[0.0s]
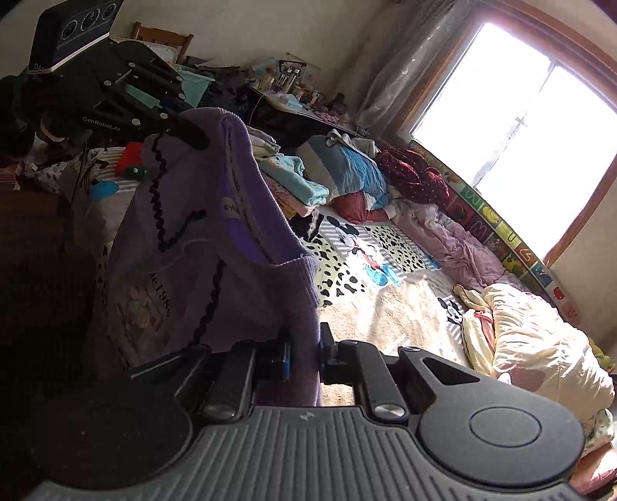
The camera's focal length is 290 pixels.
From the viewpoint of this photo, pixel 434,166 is 5.7 feet away.
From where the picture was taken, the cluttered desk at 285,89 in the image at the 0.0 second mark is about 5.5 feet away.
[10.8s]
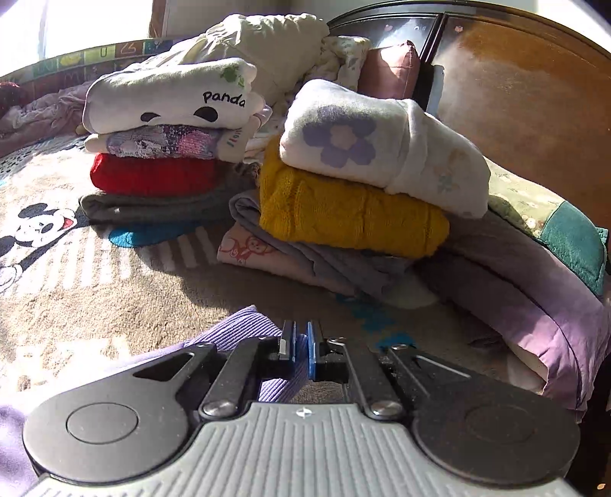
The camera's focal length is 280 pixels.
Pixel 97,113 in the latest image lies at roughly 0.7 feet from the camera.
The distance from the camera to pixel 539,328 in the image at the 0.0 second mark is 2.6 feet.
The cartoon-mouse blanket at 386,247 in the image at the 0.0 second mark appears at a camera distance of 4.1 feet.
